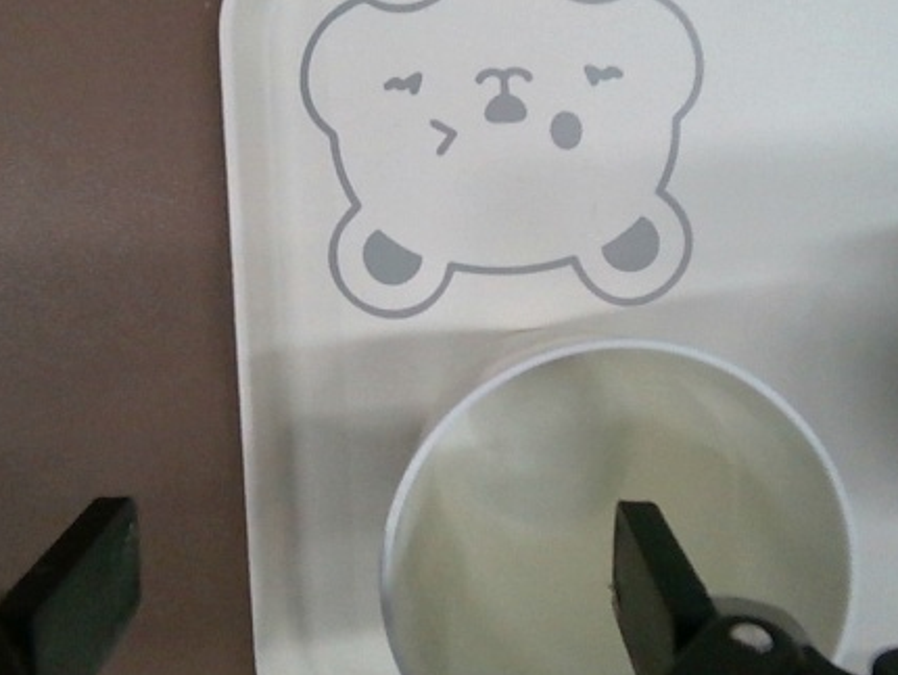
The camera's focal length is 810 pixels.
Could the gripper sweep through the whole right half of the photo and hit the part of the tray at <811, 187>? yes
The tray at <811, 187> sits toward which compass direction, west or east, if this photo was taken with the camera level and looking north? east
